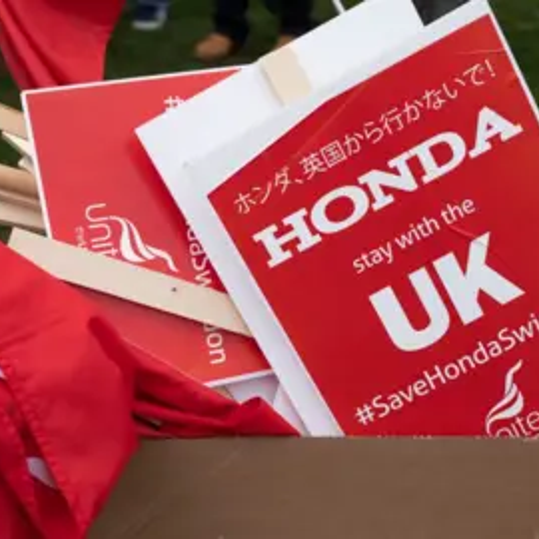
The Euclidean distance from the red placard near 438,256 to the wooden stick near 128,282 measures 41 cm.
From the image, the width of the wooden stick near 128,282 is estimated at 4 cm.
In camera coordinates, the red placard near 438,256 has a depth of 255 cm.
